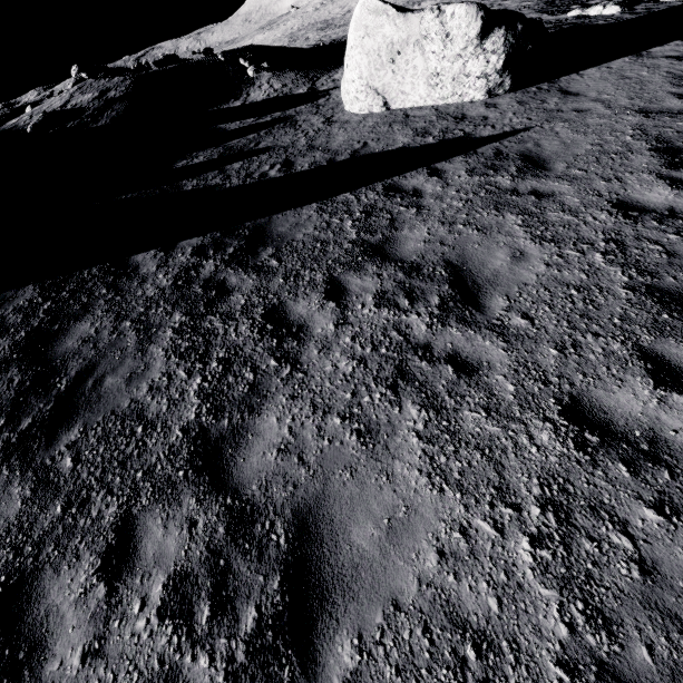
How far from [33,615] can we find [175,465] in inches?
65.0

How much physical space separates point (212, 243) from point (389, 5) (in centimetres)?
814

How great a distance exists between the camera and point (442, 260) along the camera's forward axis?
5600mm

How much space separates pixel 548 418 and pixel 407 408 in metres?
1.42

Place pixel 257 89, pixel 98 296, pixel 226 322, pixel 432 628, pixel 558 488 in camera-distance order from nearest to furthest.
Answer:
pixel 432 628, pixel 558 488, pixel 226 322, pixel 98 296, pixel 257 89

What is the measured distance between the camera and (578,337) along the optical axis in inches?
163

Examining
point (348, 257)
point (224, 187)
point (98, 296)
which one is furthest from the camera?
point (224, 187)

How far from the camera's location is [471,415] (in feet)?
12.4

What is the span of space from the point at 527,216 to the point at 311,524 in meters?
5.71

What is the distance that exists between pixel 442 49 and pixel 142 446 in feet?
38.5

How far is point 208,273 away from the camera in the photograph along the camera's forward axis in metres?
6.56

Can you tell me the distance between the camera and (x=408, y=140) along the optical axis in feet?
30.1

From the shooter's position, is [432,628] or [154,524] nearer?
[432,628]

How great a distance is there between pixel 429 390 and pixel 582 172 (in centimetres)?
558

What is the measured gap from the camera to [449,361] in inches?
169

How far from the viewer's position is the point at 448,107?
33.9ft

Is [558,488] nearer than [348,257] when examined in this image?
Yes

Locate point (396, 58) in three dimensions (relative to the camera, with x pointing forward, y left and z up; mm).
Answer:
(10154, -1572, 8133)

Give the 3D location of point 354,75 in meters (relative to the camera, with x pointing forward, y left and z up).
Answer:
(10.74, -0.41, 8.08)

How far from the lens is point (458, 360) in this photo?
4.28 metres

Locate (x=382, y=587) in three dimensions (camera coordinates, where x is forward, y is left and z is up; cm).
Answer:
(296, -34, -203)

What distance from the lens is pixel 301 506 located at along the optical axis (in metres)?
3.53

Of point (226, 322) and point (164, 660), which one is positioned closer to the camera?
point (164, 660)
